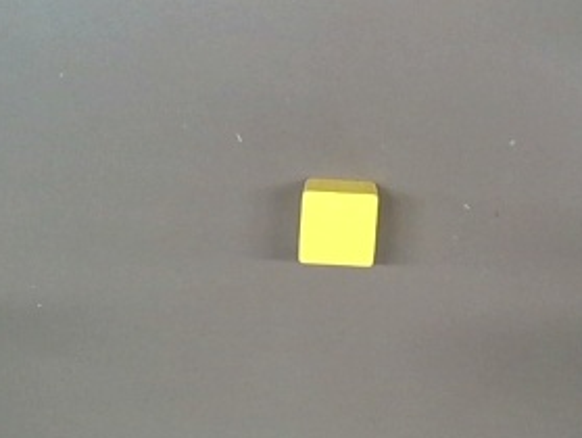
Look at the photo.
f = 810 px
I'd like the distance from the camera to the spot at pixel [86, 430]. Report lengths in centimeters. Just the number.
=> 64.3
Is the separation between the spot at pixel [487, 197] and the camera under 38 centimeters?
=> No
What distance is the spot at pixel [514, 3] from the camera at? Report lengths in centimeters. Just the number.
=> 53.5
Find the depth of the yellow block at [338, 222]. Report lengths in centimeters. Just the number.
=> 53.2
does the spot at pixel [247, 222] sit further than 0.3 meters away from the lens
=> Yes
